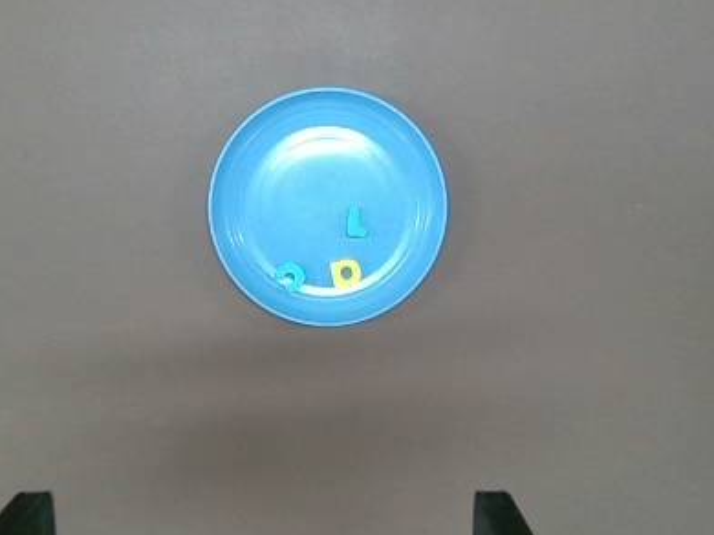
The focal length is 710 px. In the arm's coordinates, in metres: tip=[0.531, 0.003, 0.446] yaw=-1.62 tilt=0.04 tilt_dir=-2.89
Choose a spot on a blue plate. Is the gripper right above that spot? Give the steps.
Blue plate: at (328, 195)
Where the gripper would land: (293, 246)
Offset right in the picture ≈ 0.031 m
Offset up in the picture ≈ 0.043 m
Picture right, in the arm's axes = (cos(yaw), sin(yaw)) = (cos(-1.62), sin(-1.62)) = (-0.049, -0.999)
Picture up, in the arm's axes = (-sin(yaw), cos(yaw)) = (0.999, -0.049)
Move = offset right × picture right + offset up × picture up = 0.031 × (-0.049, -0.999) + 0.043 × (0.999, -0.049) = (0.041, -0.033) m
Target = tip + move = (0.531, 0.003) + (0.041, -0.033) = (0.572, -0.030) m
Distance to move = √(0.041² + (-0.033)²) = 0.053 m
Lined up (within 0.02 m)? 0.053 ≥ 0.02, so no
